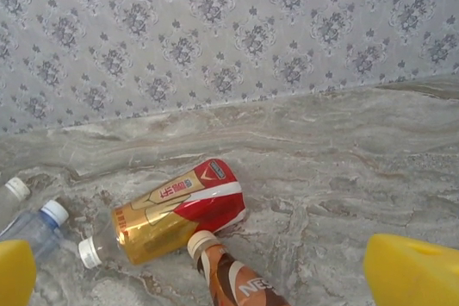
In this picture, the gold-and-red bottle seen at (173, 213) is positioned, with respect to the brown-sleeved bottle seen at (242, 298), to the left.
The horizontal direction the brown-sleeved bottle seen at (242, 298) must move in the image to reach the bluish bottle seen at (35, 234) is left.
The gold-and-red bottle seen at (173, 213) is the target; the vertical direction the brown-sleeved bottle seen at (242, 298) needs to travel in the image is up.
